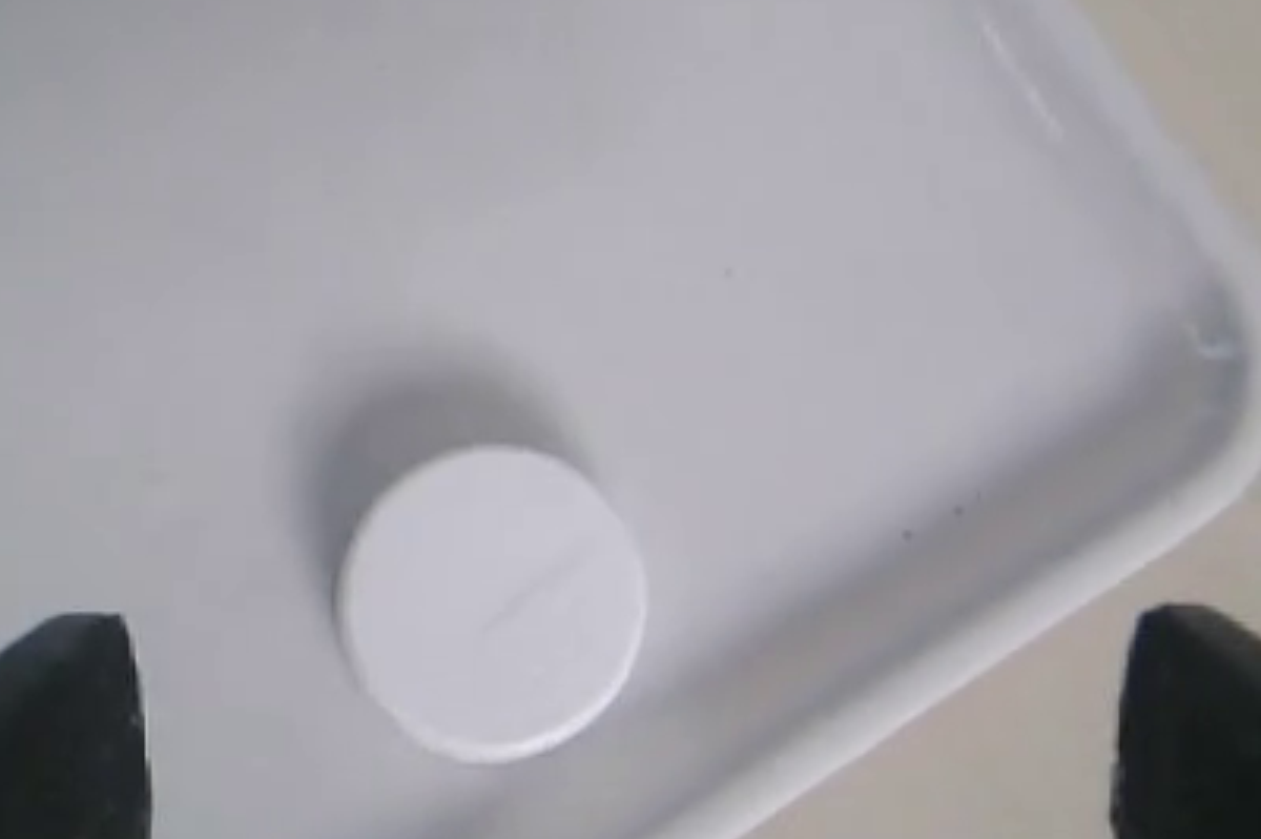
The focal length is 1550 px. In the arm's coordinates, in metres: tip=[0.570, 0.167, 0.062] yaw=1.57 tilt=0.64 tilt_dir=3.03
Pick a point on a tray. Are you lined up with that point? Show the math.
Tray: at (228, 61)
Spot straight below the gripper: (563, 729)
Error right in the picture ≈ -0.051 m
Error up in the picture ≈ 0.096 m
Picture right, in the arm's axes = (cos(yaw), sin(yaw)) = (cos(1.57), sin(1.57)) = (0.001, 1.000)
Picture up, in the arm's axes = (-sin(yaw), cos(yaw)) = (-1.000, 0.001)
Move = error right × picture right + error up × picture up = -0.051 × (0.001, 1.000) + 0.096 × (-1.000, 0.001) = (-0.096, -0.051) m
New position = tip + move = (0.570, 0.167) + (-0.096, -0.051) = (0.474, 0.116) m
Distance to move = √((-0.096)² + (-0.051)²) = 0.109 m
Lined up (within 0.02 m)? 0.109 ≥ 0.02, so no
